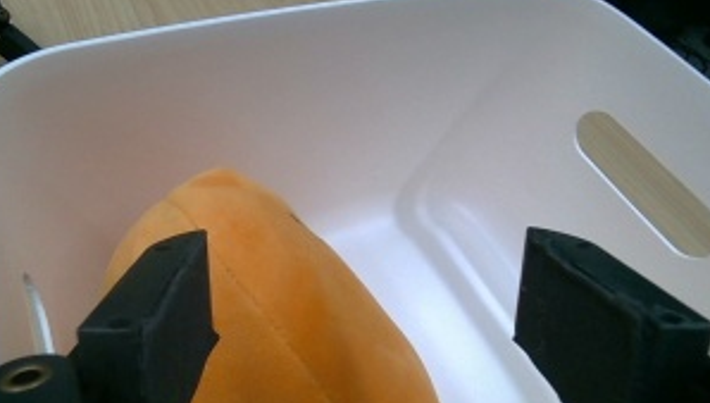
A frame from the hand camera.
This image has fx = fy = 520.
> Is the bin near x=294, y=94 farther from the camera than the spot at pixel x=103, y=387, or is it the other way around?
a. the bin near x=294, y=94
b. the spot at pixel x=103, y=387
a
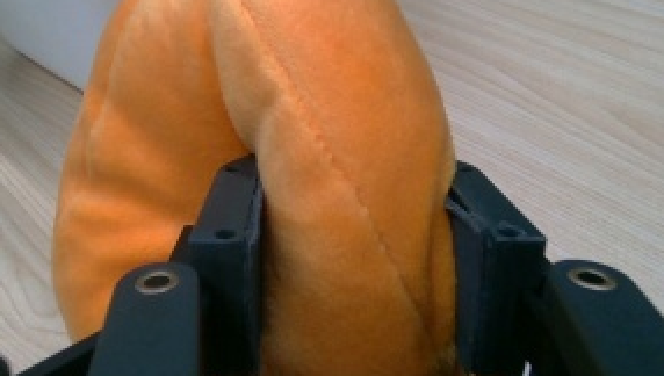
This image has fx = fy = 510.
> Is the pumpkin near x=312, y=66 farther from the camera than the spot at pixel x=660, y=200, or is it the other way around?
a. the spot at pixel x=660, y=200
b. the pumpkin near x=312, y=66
a
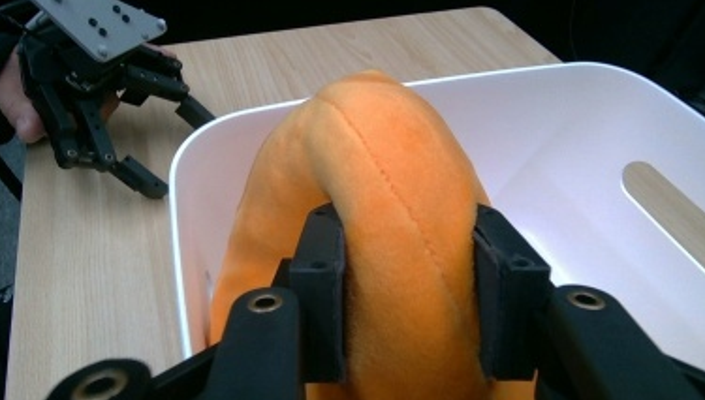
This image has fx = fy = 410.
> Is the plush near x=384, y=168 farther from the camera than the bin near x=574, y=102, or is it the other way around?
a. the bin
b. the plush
a
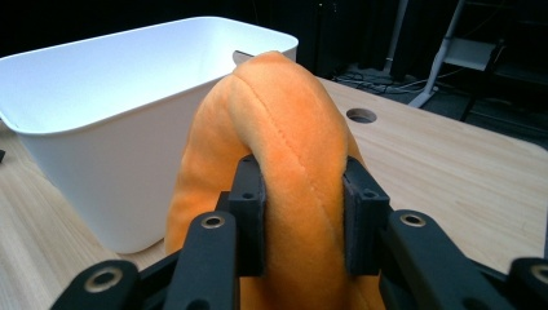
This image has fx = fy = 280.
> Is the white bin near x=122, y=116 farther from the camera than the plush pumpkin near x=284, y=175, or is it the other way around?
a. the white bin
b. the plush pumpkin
a
